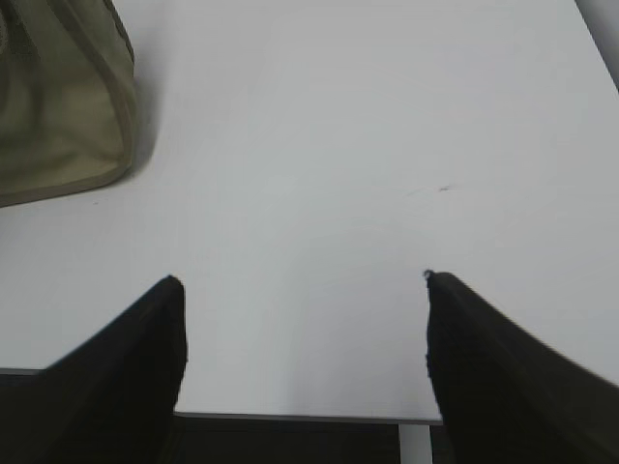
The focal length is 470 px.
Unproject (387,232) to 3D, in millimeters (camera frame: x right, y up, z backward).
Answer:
(59, -14, -372)

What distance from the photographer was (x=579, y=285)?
344mm

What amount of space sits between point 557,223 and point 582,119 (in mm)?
119

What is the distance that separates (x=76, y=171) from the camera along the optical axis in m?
0.401

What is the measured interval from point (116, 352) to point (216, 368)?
0.819 feet

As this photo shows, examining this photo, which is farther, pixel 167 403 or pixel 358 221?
pixel 358 221

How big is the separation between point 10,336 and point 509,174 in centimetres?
39.9

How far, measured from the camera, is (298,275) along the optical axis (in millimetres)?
354

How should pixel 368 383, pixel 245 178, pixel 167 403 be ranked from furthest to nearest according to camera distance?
1. pixel 245 178
2. pixel 368 383
3. pixel 167 403

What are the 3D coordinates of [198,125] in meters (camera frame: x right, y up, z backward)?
(-0.104, 0.082, -0.437)

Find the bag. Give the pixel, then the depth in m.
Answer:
[58, 107], 0.373 m

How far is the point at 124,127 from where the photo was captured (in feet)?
1.263

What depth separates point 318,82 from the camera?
1.518 ft

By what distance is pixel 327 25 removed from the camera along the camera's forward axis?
1.666ft

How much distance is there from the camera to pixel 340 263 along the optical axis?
1.176ft

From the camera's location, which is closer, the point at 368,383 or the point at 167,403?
the point at 167,403

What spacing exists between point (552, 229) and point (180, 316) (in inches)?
13.23

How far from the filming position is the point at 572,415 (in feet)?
0.209
